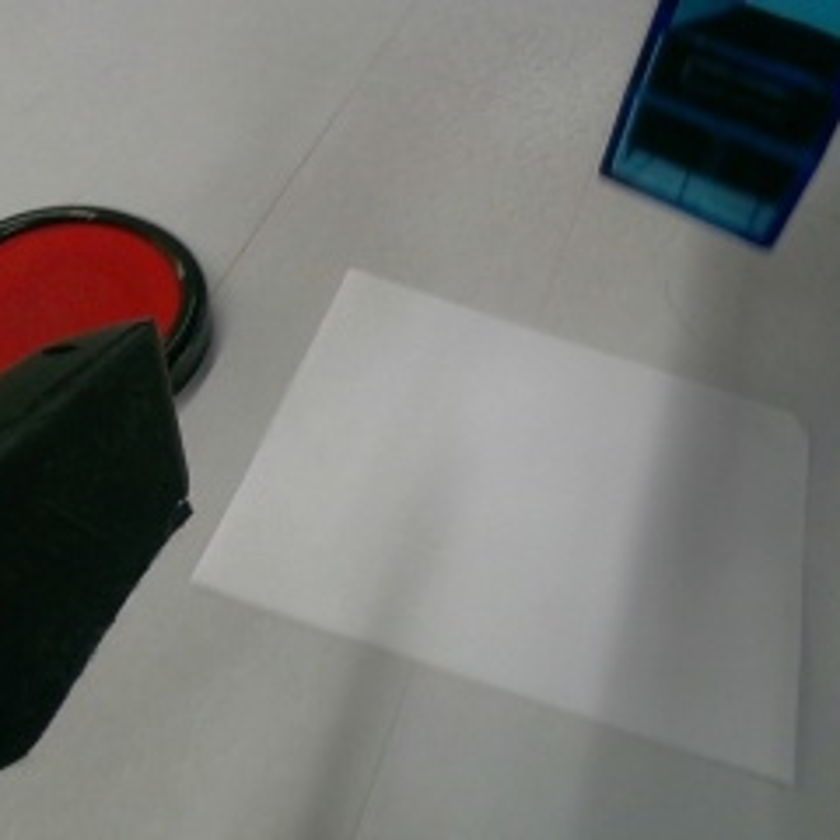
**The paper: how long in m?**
0.147

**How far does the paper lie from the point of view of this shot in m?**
0.201

